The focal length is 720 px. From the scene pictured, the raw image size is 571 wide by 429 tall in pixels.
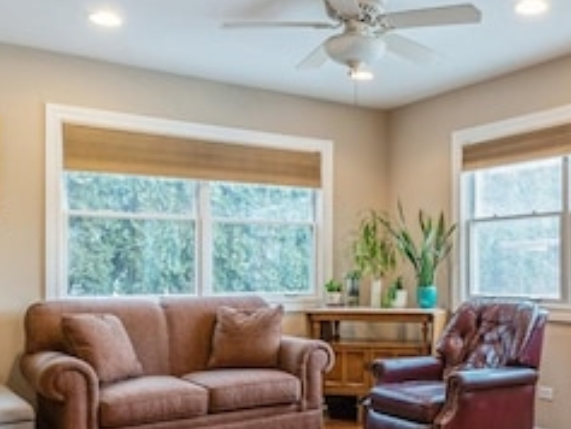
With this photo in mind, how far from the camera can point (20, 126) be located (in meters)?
4.97

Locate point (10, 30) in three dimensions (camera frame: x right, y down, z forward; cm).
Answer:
(-159, -107, 471)

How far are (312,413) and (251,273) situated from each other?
4.95ft

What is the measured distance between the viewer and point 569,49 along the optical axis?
178 inches

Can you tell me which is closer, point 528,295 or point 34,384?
point 34,384

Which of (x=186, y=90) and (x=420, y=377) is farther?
(x=186, y=90)

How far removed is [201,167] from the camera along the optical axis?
5.51 metres

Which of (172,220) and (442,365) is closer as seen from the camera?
(442,365)

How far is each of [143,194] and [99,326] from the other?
127 cm

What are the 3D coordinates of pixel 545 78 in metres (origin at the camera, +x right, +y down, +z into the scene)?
(1.78, -0.93, 4.80)

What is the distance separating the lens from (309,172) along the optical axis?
5971 millimetres

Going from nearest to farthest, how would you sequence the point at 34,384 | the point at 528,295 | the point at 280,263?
the point at 34,384
the point at 528,295
the point at 280,263

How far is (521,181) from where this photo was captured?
16.6 feet

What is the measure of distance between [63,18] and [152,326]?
1.92m

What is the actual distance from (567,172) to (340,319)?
6.55 ft

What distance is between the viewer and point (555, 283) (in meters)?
4.71

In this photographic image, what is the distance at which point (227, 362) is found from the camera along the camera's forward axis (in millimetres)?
4808

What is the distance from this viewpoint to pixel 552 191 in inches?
188

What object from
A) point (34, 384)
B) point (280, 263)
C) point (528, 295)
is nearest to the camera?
point (34, 384)

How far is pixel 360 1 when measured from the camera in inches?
139

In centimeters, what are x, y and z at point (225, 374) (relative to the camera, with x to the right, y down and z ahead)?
(-36, 101, 457)

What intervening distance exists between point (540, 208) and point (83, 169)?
313 cm

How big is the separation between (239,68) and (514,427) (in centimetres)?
306
